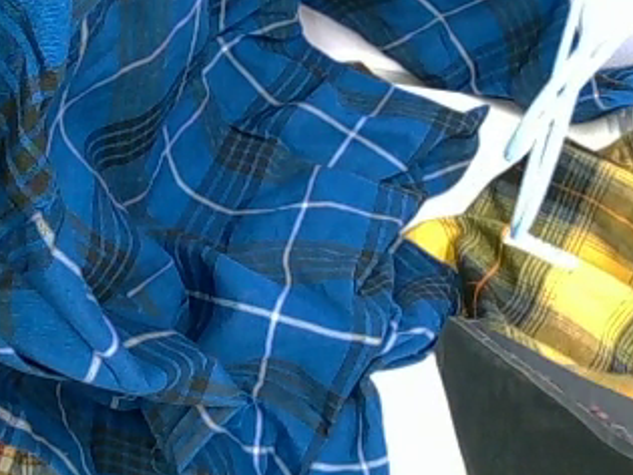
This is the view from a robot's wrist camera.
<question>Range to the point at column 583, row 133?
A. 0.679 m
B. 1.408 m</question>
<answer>A</answer>
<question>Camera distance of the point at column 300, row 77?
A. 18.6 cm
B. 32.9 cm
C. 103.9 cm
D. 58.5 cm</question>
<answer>D</answer>
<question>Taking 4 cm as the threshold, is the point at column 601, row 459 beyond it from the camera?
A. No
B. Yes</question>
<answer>B</answer>
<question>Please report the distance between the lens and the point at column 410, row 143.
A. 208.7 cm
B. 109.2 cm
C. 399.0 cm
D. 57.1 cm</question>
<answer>D</answer>
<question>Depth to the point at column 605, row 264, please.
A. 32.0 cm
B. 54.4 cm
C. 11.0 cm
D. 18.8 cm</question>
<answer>B</answer>
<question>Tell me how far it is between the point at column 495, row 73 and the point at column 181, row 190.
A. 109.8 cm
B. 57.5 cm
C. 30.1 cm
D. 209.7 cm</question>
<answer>C</answer>
